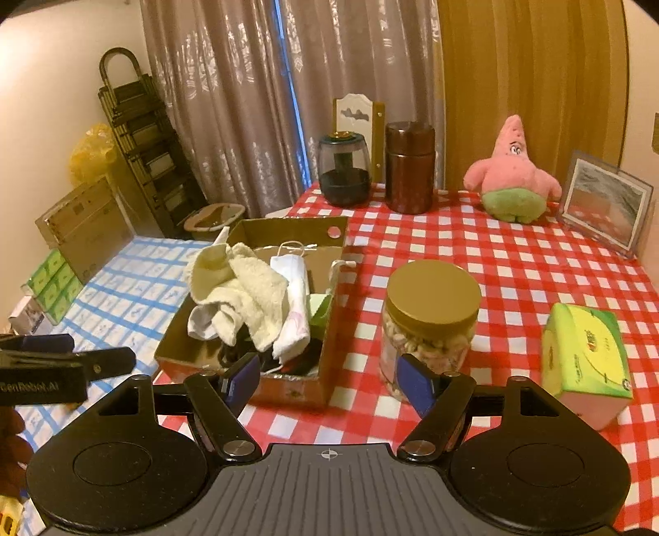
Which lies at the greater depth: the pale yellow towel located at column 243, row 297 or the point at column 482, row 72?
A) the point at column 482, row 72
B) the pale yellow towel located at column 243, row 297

A

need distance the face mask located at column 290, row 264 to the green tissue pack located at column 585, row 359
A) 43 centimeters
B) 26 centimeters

A

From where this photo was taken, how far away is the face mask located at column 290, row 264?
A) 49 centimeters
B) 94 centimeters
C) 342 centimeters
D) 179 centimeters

A

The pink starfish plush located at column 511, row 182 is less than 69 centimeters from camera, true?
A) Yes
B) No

A

